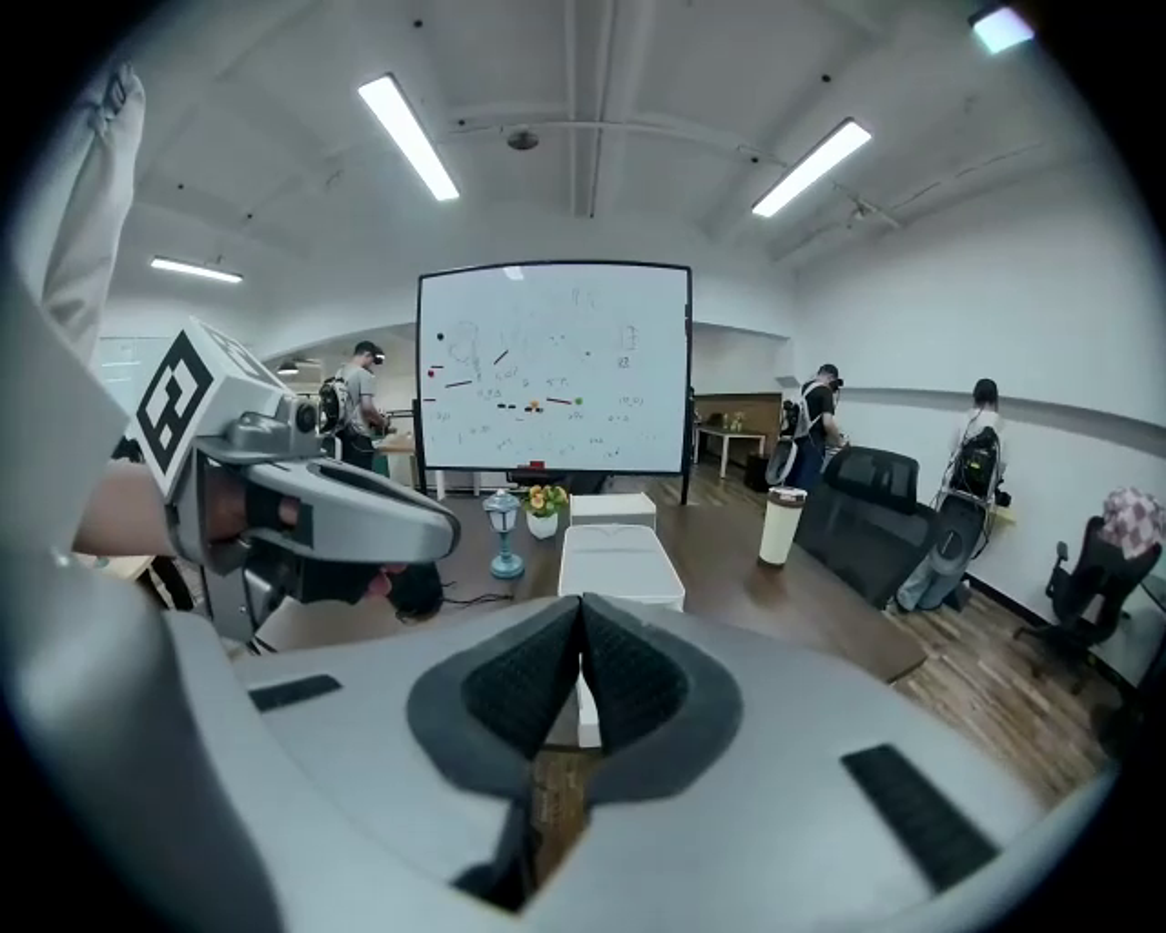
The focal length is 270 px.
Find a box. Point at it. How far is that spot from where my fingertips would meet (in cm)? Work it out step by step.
Where the fingertips would meet: pixel (566, 591), depth ≈ 10.7 cm
Box: pixel (625, 507), depth ≈ 77.6 cm
Ahead = object depth − fingertip depth = 77.6 − 10.7 = 66.9 cm
Right of the fingertips ≈ 13.0 cm
Down from the fingertips ≈ 7.7 cm
Straight-line distance = √(ahead² + right² + down²) = √(66.9² + 13.0² + 7.7²) = 68.6 cm
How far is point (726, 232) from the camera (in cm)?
235.5
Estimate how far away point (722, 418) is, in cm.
465.5
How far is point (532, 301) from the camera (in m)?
1.012
